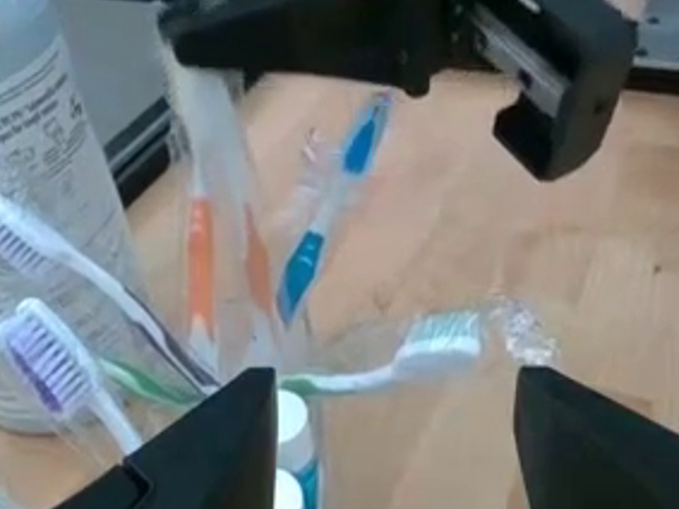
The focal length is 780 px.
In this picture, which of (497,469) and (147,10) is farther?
(147,10)

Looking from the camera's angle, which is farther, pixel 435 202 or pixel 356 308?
pixel 435 202

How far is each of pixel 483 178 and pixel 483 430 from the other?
0.200m

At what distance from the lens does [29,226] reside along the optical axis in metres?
0.248

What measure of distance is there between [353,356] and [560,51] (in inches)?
9.04

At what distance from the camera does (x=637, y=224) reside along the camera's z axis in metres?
0.459

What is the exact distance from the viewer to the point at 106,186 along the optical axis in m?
0.349

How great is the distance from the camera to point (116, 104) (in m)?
2.426

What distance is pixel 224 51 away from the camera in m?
0.229

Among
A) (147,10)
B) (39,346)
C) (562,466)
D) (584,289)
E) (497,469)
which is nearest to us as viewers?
(562,466)

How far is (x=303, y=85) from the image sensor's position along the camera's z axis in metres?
0.630

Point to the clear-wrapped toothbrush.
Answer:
(200,90)

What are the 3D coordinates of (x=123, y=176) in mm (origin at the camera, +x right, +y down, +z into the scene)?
(-147, -53, 525)

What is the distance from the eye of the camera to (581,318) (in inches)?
16.10

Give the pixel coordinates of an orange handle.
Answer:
(200, 274)

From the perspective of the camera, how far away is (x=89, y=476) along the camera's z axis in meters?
0.365

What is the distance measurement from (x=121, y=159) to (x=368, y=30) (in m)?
0.343

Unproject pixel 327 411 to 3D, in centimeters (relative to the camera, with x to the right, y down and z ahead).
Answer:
(-0.6, 7.7, 37.9)

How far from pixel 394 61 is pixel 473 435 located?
191 mm
